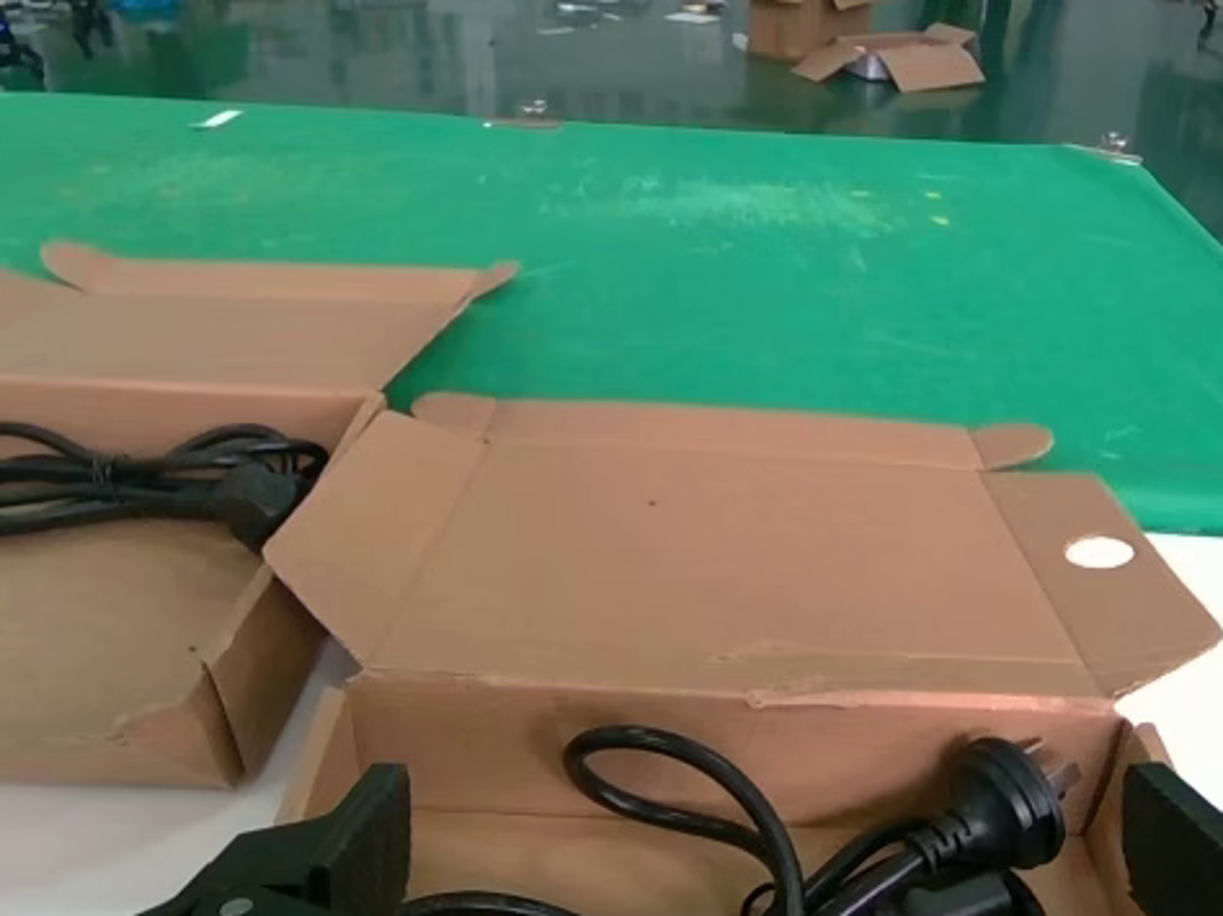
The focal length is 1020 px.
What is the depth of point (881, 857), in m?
0.288
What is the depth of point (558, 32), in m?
4.132
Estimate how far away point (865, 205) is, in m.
0.778
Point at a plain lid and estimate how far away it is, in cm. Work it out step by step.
Pixel: (710, 550)
Edge pixels: (283, 531), (1175, 578)
Span in the image = √((1175 − 283)² + (578 − 531)²) = 893 px
Real span ≈ 31.9 cm
Distance = focal length × real span / span in the image = 1020 × 31.9 / 893 = 36.4 cm
